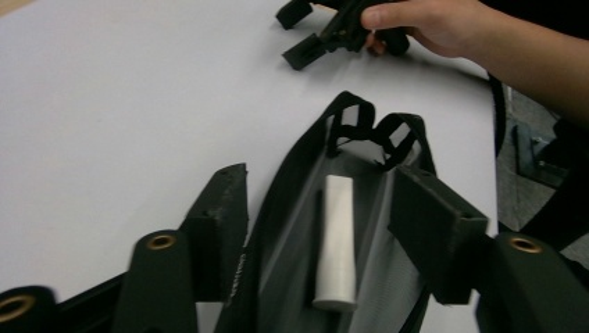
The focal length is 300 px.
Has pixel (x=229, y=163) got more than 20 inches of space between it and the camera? No
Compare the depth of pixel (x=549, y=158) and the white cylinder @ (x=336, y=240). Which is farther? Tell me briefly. Probably pixel (x=549, y=158).
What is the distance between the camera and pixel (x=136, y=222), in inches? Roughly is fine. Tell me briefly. About 8 inches from the camera.
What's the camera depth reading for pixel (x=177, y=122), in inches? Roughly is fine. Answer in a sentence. The depth is 10 inches.
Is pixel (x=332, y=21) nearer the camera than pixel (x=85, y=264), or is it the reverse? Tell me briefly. Looks like pixel (x=85, y=264).
